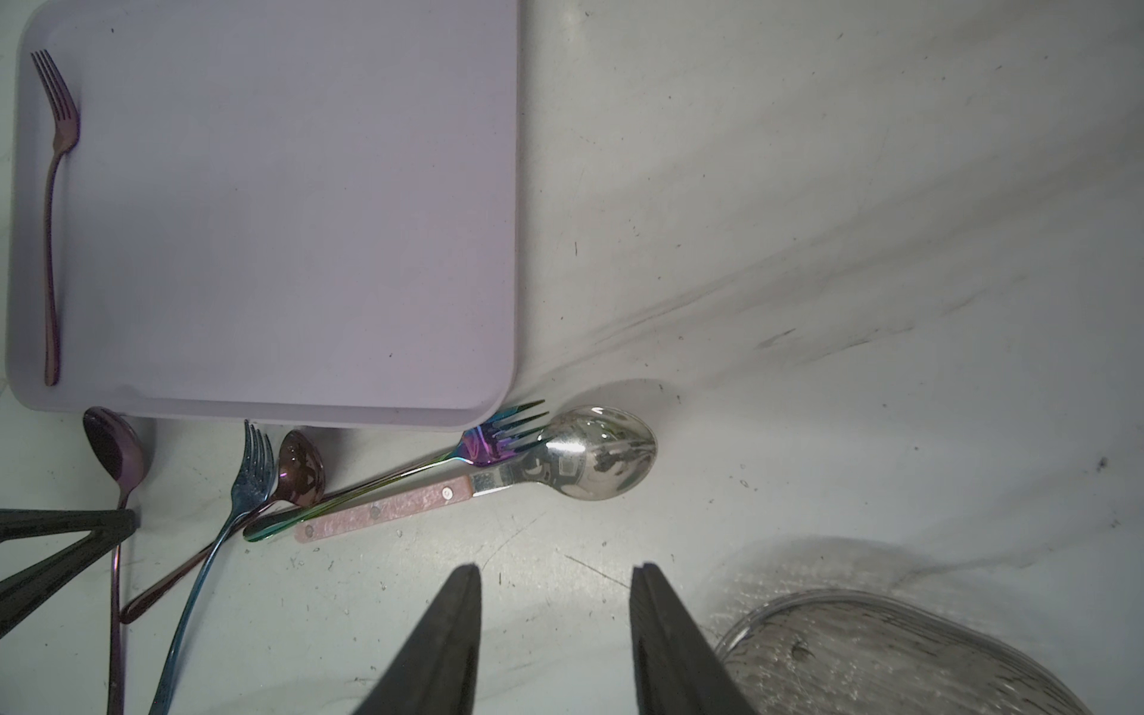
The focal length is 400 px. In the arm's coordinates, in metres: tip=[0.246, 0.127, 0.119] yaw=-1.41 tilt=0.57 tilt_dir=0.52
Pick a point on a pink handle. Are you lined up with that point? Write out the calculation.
Pink handle: pixel (595, 451)
Spot straight below the gripper: (604, 493)
Gap right in the image: about -0.003 m
Gap up in the image: about 0.018 m
Image right, in the arm's axes = (cos(yaw), sin(yaw)) = (cos(-1.41), sin(-1.41)) = (0.160, -0.987)
Image up, in the arm's axes = (-sin(yaw), cos(yaw)) = (0.987, 0.160)
Move = gap right * image right + gap up * image up = -0.003 * (0.160, -0.987) + 0.018 * (0.987, 0.160) = (0.017, 0.006) m
New position = tip + move = (0.246, 0.127) + (0.017, 0.006) = (0.263, 0.133) m
Length of the move = sqrt(0.017^2 + 0.006^2) = 0.018 m
Lined up (within 0.02 m)? 0.018 < 0.02, so yes
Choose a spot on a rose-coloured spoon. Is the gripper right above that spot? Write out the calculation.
Rose-coloured spoon: pixel (302, 468)
Spot straight below the gripper: (604, 493)
Gap right in the image: about -0.169 m
Gap up in the image: about 0.001 m
Image right, in the arm's axes = (cos(yaw), sin(yaw)) = (cos(-1.41), sin(-1.41)) = (0.160, -0.987)
Image up, in the arm's axes = (-sin(yaw), cos(yaw)) = (0.987, 0.160)
Move = gap right * image right + gap up * image up = -0.169 * (0.160, -0.987) + 0.001 * (0.987, 0.160) = (-0.026, 0.167) m
New position = tip + move = (0.246, 0.127) + (-0.026, 0.167) = (0.220, 0.294) m
Length of the move = sqrt((-0.026)^2 + 0.167^2) = 0.169 m
Lined up (within 0.02 m)? 0.169 >= 0.02, so no
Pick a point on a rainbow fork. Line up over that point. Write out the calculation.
Rainbow fork: pixel (496, 434)
Spot straight below the gripper: (604, 493)
Gap right in the image: about -0.057 m
Gap up in the image: about 0.020 m
Image right, in the arm's axes = (cos(yaw), sin(yaw)) = (cos(-1.41), sin(-1.41)) = (0.160, -0.987)
Image up, in the arm's axes = (-sin(yaw), cos(yaw)) = (0.987, 0.160)
Move = gap right * image right + gap up * image up = -0.057 * (0.160, -0.987) + 0.020 * (0.987, 0.160) = (0.011, 0.059) m
New position = tip + move = (0.246, 0.127) + (0.011, 0.059) = (0.257, 0.186) m
Length of the move = sqrt(0.011^2 + 0.059^2) = 0.060 m
Lined up to begin with (within 0.02 m)? 0.060 >= 0.02, so no
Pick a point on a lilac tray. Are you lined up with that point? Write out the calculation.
Lilac tray: pixel (310, 246)
Spot straight below the gripper: (604, 493)
Gap right in the image: about -0.173 m
Gap up in the image: about 0.119 m
Image right, in the arm's axes = (cos(yaw), sin(yaw)) = (cos(-1.41), sin(-1.41)) = (0.160, -0.987)
Image up, in the arm's axes = (-sin(yaw), cos(yaw)) = (0.987, 0.160)
Move = gap right * image right + gap up * image up = -0.173 * (0.160, -0.987) + 0.119 * (0.987, 0.160) = (0.090, 0.190) m
New position = tip + move = (0.246, 0.127) + (0.090, 0.190) = (0.336, 0.317) m
Length of the move = sqrt(0.090^2 + 0.190^2) = 0.210 m
Lined up (within 0.02 m)? 0.210 >= 0.02, so no
